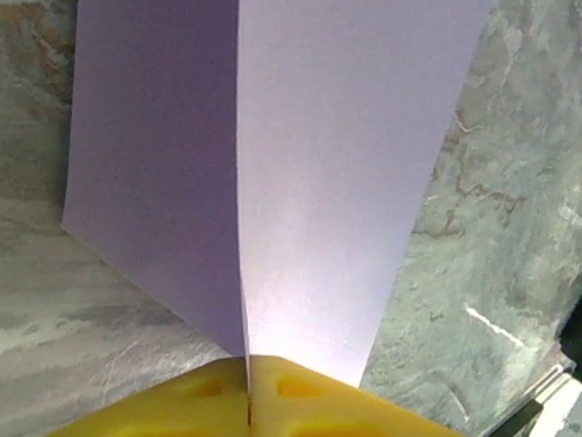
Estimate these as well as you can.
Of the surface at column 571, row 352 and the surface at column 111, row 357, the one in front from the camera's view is the surface at column 111, row 357.
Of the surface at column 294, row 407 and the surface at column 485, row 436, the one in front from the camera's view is the surface at column 294, row 407.
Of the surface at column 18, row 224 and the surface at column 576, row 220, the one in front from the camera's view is the surface at column 18, row 224.
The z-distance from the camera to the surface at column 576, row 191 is 11.8 in.
